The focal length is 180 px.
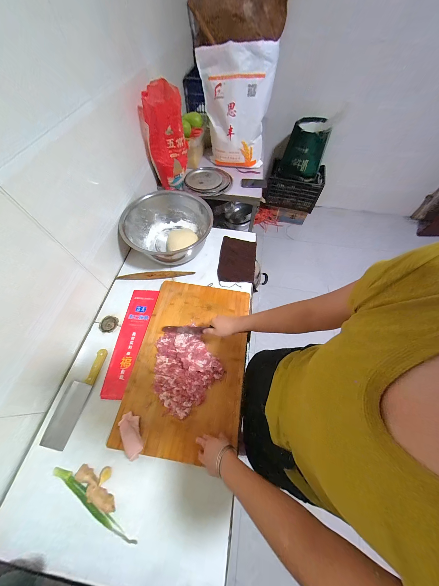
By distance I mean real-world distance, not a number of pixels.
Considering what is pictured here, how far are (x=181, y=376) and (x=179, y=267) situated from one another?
0.46 m

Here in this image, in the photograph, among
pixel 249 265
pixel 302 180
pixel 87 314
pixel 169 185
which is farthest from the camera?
pixel 302 180

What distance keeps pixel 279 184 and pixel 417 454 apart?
1.96 m

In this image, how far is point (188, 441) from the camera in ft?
1.75

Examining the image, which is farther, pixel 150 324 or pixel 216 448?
pixel 150 324

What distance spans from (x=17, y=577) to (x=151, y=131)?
1.42 meters

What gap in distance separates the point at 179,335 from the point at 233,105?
1.19 m

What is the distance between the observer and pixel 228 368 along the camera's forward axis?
2.083ft

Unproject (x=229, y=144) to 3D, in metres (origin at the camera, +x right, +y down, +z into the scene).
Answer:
(0.060, -0.891, 1.111)

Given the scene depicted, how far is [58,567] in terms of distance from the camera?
1.429ft

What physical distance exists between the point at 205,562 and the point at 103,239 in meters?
1.44

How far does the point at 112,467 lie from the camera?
1.707 feet

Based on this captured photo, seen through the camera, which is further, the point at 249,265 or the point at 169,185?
the point at 169,185

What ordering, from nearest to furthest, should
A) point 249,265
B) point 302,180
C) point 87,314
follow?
point 87,314, point 249,265, point 302,180

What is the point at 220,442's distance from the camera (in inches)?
18.40

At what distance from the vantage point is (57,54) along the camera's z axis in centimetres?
83.9

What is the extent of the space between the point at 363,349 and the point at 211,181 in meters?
1.19

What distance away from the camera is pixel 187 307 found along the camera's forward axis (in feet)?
2.42

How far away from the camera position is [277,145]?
5.239ft

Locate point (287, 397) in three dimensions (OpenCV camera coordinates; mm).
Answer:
(152, 234, 415)

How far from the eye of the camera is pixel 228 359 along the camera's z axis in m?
0.65

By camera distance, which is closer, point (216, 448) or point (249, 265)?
point (216, 448)

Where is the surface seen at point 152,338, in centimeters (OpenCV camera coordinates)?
(-24.2, 16.4, 67.3)
